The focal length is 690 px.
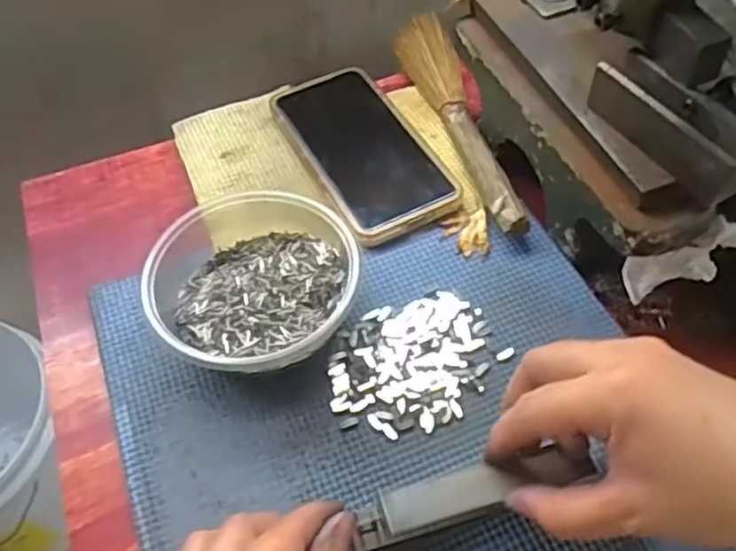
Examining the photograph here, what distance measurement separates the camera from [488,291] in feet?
1.33

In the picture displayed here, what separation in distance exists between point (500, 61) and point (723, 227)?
166 millimetres

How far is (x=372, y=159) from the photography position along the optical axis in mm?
462

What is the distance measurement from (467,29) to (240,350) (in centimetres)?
25.9

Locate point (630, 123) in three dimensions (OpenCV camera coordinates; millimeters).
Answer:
(137, -79, 361)

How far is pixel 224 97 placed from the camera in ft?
2.34

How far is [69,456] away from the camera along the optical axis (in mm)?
368

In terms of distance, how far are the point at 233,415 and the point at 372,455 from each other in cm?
7.8

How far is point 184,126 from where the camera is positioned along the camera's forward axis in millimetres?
515

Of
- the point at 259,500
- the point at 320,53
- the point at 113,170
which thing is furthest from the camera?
the point at 320,53

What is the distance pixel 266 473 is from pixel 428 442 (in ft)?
0.27

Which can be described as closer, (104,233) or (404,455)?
(404,455)

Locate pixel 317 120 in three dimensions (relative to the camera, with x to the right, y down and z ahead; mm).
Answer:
(-35, -109, 486)

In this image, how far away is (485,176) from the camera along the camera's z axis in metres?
0.44

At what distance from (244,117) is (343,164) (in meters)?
0.11

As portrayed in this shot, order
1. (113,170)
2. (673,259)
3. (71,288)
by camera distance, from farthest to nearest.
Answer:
(113,170) → (71,288) → (673,259)

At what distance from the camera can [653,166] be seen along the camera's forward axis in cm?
35.5

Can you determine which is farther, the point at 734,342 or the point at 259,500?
the point at 734,342

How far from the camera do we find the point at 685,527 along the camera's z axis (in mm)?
256

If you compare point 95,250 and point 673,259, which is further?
point 95,250

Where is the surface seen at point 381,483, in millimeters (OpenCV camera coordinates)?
(7, 102, 340)

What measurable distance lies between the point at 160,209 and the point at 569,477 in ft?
1.04

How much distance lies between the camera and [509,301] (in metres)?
0.40
